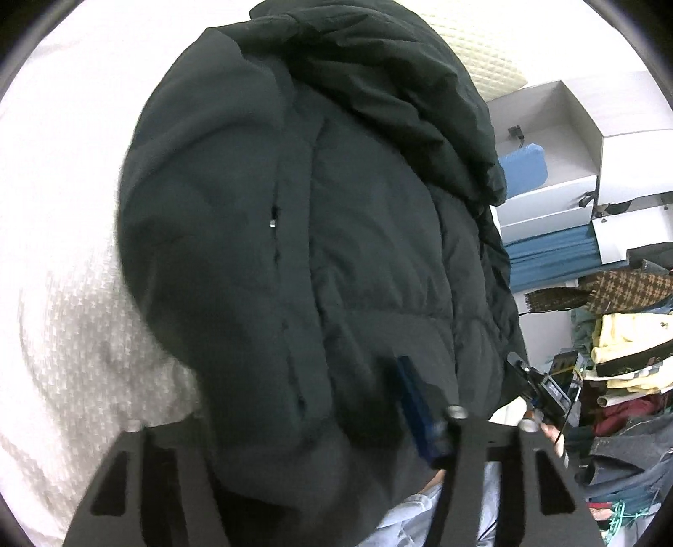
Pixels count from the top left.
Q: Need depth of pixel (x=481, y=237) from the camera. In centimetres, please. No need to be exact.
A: approximately 39 centimeters
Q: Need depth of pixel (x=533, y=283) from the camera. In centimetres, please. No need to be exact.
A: approximately 163 centimeters
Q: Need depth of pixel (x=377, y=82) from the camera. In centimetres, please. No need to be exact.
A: approximately 15 centimeters
